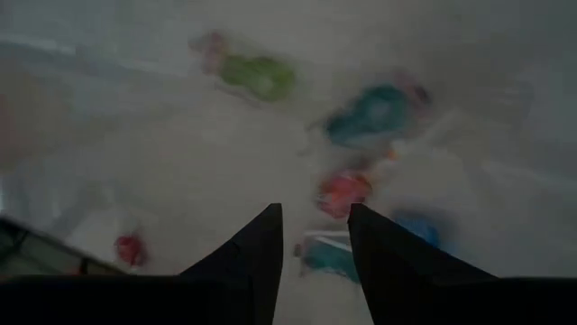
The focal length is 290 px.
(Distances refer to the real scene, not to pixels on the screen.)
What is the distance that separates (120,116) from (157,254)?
143 mm

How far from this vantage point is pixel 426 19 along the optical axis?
13.5 centimetres

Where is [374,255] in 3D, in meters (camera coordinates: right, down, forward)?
(0.023, 0.026, 0.081)

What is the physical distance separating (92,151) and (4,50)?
0.127m

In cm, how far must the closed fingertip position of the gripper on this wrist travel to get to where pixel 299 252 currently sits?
11.8

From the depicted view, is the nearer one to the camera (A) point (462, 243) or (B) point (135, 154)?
(A) point (462, 243)

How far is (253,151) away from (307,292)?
0.389 ft

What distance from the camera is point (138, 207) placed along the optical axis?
11.16 inches

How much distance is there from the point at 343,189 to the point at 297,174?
0.032m

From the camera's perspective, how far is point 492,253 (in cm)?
15.8

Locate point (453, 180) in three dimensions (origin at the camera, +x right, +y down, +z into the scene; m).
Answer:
(0.086, 0.009, 0.155)

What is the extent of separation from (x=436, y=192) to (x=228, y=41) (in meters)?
0.151

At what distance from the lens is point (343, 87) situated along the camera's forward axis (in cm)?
16.2

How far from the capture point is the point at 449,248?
0.549 feet

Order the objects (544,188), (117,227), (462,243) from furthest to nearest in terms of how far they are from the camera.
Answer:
1. (117,227)
2. (462,243)
3. (544,188)

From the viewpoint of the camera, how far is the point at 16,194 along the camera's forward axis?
15.12 inches

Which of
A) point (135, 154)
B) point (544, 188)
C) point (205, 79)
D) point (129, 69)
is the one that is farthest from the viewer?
point (135, 154)

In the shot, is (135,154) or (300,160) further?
(135,154)

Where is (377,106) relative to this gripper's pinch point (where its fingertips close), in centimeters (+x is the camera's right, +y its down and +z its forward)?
(3.6, -4.9, 4.9)

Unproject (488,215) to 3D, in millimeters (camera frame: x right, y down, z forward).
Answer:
(104, 28, 153)

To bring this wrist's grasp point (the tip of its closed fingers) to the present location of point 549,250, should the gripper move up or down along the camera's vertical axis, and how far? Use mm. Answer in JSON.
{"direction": "down", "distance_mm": 25}

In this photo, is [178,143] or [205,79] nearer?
[205,79]

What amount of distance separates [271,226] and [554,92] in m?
0.135

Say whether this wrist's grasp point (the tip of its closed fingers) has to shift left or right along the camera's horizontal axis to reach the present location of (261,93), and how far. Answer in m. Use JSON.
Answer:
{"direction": "left", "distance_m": 0.029}

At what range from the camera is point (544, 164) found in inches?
5.35

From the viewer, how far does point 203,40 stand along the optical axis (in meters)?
0.187

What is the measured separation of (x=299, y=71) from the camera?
0.169m
